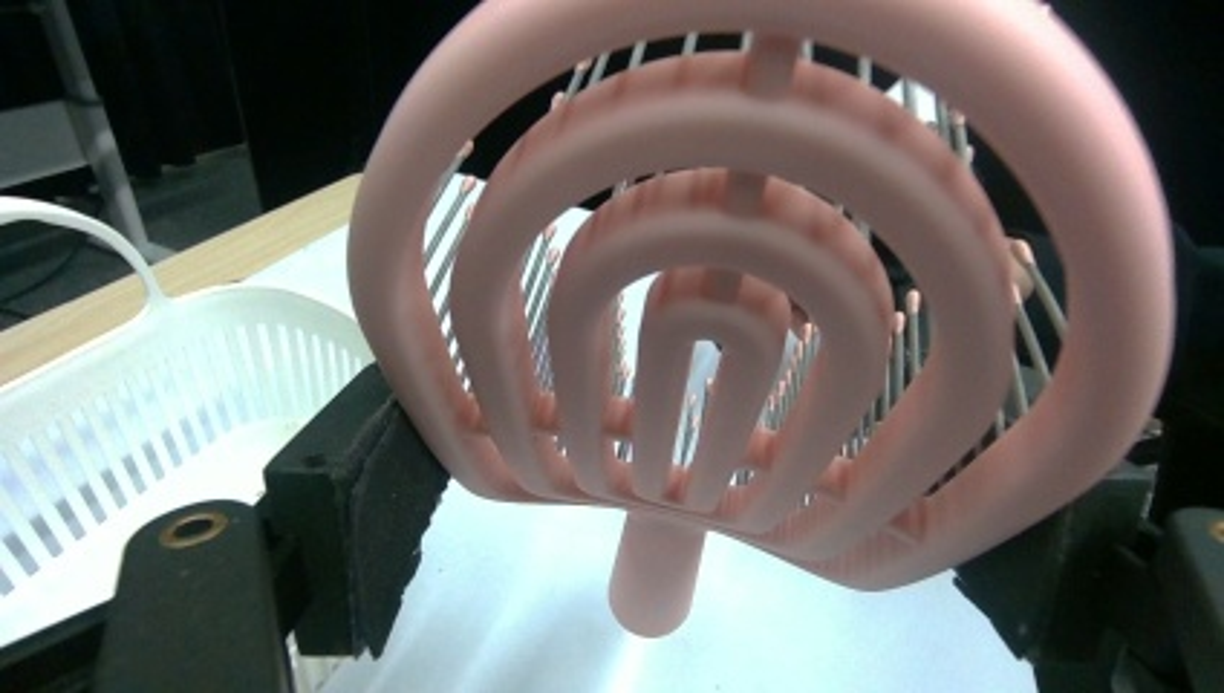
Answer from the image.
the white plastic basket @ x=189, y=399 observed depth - 25.7 centimetres
